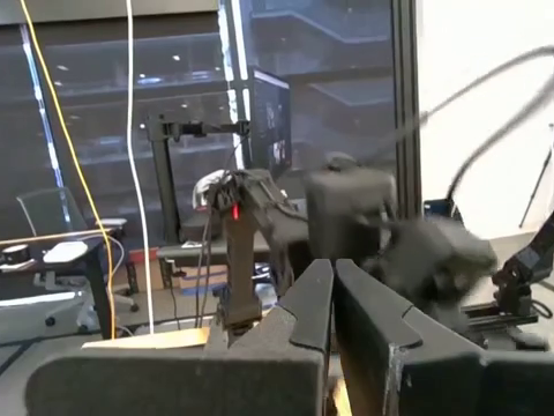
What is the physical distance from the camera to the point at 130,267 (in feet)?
10.36

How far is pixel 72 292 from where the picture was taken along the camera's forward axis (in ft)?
10.12

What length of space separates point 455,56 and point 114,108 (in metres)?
2.78

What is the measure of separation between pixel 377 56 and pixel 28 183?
9.812ft

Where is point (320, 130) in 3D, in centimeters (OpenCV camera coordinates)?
(37.3, -66.7, 319.6)

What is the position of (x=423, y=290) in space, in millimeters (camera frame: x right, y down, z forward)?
(90, 51, 227)

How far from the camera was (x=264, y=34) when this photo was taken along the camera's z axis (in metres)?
3.02

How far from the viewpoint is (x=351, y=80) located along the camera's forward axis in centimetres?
313.0

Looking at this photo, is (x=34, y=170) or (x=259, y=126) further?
(x=34, y=170)

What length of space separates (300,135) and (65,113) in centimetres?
187.2

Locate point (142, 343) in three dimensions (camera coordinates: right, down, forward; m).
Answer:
(-0.314, 0.317, 0.877)

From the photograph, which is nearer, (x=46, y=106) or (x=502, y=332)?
(x=502, y=332)

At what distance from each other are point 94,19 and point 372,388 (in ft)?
11.15

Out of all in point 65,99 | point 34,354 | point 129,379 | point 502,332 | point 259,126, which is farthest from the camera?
point 65,99

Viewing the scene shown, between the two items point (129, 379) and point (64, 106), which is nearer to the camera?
point (129, 379)

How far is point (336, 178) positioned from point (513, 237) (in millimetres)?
3878

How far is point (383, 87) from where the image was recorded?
3.15 metres

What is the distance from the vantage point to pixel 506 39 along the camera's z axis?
3045 mm

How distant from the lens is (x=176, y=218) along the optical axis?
1.18m

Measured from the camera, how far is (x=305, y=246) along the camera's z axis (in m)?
0.32

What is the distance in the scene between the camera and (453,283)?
0.737ft

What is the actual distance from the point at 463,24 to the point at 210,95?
2.14 meters

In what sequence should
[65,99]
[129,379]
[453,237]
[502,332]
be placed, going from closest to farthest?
1. [129,379]
2. [453,237]
3. [502,332]
4. [65,99]
